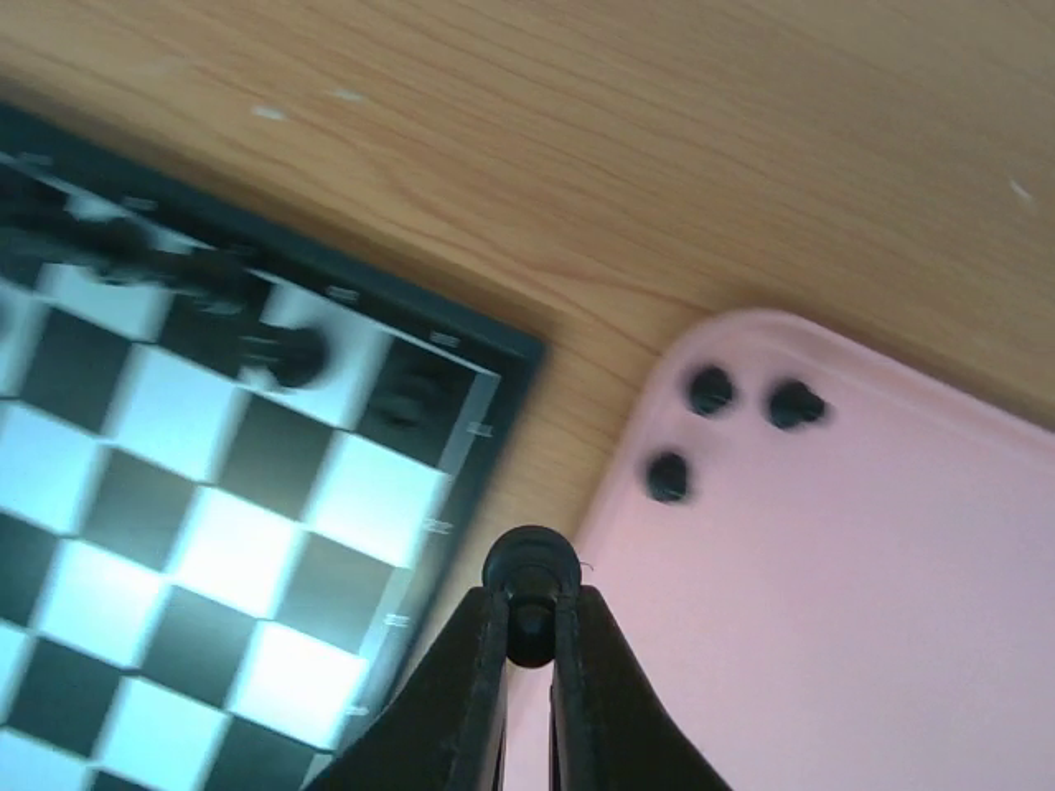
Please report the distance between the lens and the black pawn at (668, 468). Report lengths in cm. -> 19.5
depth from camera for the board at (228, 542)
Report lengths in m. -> 0.190
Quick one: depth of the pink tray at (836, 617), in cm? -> 20.5
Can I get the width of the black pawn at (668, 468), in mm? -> 13
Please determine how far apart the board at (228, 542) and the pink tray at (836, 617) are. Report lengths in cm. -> 19.0
